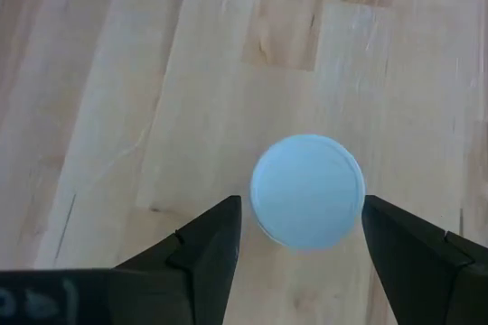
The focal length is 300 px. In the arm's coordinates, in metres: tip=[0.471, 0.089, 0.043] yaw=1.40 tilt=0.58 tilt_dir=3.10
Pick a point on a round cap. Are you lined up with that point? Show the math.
Round cap: at (306, 190)
Where the gripper would land: (308, 210)
Error right in the image ≈ -0.001 m
Error up in the image ≈ 0.005 m
Image right, in the arm's axes = (cos(yaw), sin(yaw)) = (cos(1.40), sin(1.40)) = (0.170, 0.985)
Image up, in the arm's axes = (-sin(yaw), cos(yaw)) = (-0.985, 0.170)
Move = error right × image right + error up × image up = -0.001 × (0.170, 0.985) + 0.005 × (-0.985, 0.170) = (-0.005, 0.000) m
Goal = tip + move = (0.471, 0.089) + (-0.005, 0.000) = (0.466, 0.089) m
Length of the move = √((-0.005)² + 0.000²) = 0.005 m
Lined up (within 0.02 m)? 0.005 < 0.02, so yes
